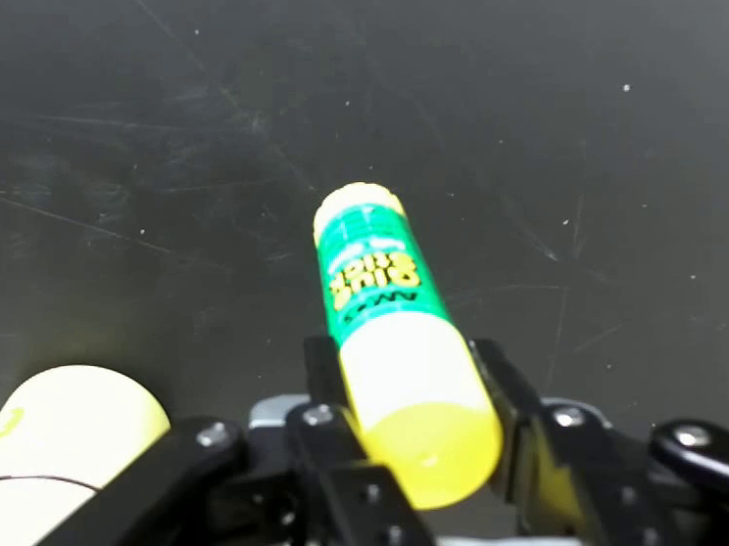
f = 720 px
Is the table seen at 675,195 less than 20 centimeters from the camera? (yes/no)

no

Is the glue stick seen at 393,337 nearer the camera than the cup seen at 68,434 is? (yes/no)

yes

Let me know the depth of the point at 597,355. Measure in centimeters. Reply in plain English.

Estimated at 37.1 centimeters.

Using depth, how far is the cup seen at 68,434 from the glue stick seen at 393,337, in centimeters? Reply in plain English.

My estimate is 19.0 centimeters.

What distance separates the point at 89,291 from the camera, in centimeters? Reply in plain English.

I'd say 32.1 centimeters.

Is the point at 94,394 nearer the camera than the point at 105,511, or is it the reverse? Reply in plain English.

The point at 105,511, it seems.

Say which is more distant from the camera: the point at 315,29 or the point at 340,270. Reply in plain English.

I'd go with the point at 315,29.

